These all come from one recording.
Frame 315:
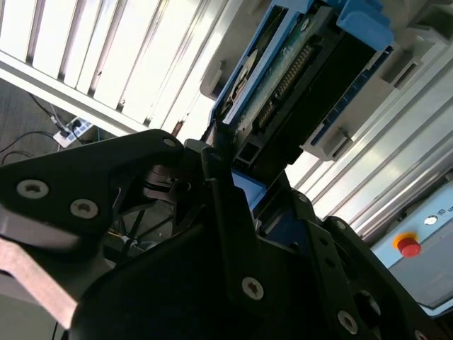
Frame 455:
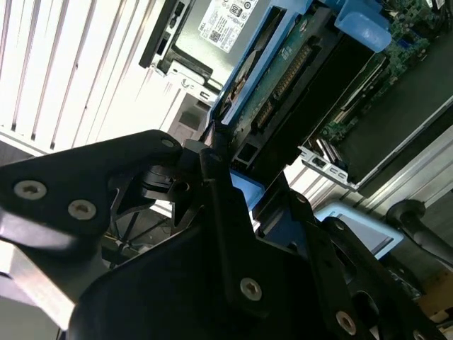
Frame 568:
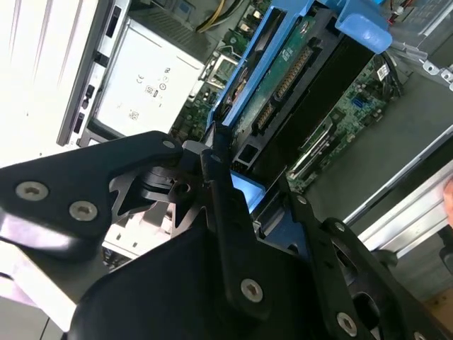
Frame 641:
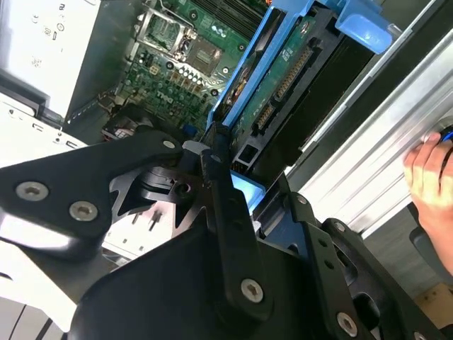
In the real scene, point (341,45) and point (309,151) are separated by 18.5 centimeters, point to point.
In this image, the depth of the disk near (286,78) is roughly 11.7 centimeters.
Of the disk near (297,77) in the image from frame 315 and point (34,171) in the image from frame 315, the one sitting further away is the disk near (297,77) in the image from frame 315.
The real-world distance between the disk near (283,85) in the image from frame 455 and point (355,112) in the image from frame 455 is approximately 43.6 centimeters.
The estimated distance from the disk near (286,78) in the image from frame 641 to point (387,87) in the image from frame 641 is 17.8 centimeters.
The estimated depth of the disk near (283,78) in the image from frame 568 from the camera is 11.7 centimeters.
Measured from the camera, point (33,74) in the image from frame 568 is 44.6 centimeters away.
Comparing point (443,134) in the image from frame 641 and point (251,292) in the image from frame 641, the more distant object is point (443,134) in the image from frame 641.
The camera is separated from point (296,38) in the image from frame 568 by 12.1 centimeters.
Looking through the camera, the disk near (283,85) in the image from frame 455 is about 11.9 centimeters away.
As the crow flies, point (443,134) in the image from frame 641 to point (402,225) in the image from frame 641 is 143.5 centimeters.
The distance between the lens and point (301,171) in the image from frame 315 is 41.7 centimeters.
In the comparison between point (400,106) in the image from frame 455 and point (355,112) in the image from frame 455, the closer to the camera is point (400,106) in the image from frame 455.
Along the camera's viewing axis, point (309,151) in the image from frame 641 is 28.7 centimeters out.
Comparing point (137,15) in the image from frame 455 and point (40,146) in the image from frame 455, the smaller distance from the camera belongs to point (137,15) in the image from frame 455.
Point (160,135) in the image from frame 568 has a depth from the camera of 11.2 centimeters.
